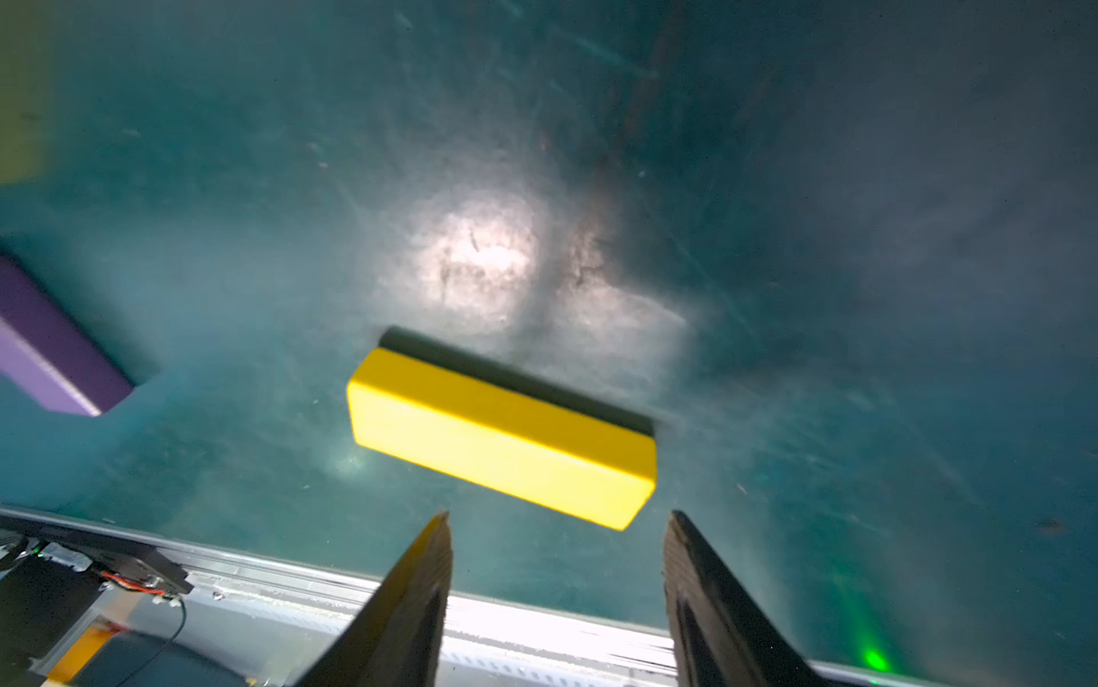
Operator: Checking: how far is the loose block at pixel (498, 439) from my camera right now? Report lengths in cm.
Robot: 10.7 centimeters.
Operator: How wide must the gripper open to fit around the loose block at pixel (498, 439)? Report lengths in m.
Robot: 0.030 meters.
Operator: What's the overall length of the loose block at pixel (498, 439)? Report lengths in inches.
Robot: 3.5 inches.
